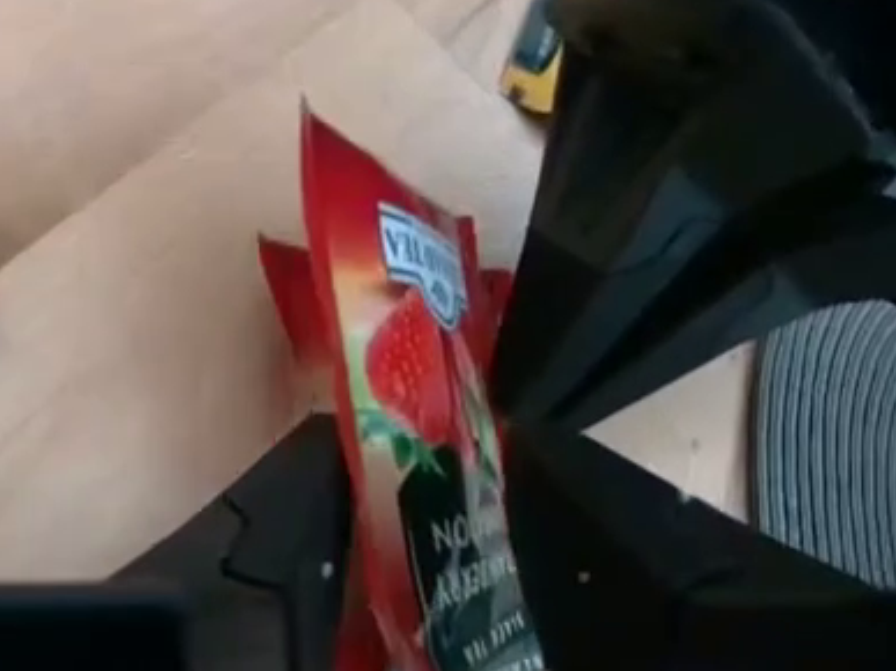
Input: how far till the fingertips are even with the upright red sachet at pixel (x=420, y=438)
(in mm) A rough figure will do.
Output: 7
Input: Homework: in the wrist camera image, how far above or below the gripper axis is the upright red sachet at pixel (x=420, y=438), in mm? A rough figure will do. Use signs: + is up.
Output: -6
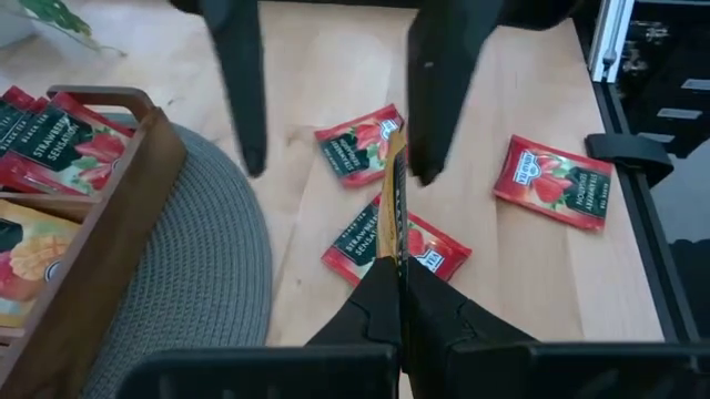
Input: how far till the fingertips are even with the wooden tray at pixel (x=122, y=212)
(in mm) A rough figure will do.
Output: 114
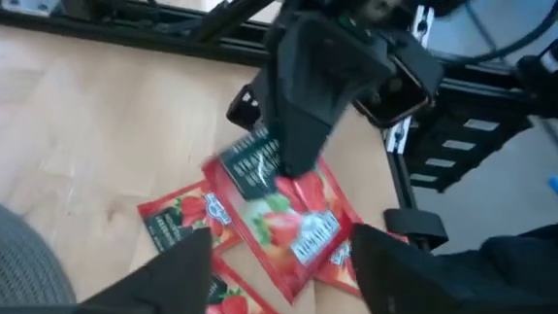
Input: how far till the fingertips are even with the red sachets at pixel (x=291, y=219)
(in mm) A rough figure will do.
Output: 35
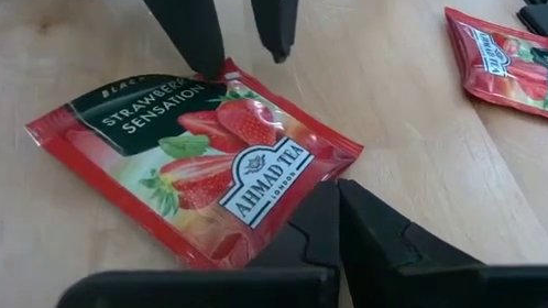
Input: how far till the fingertips are even with the dark green label at pixel (x=146, y=109)
(in mm) A rough figure will do.
Output: 10
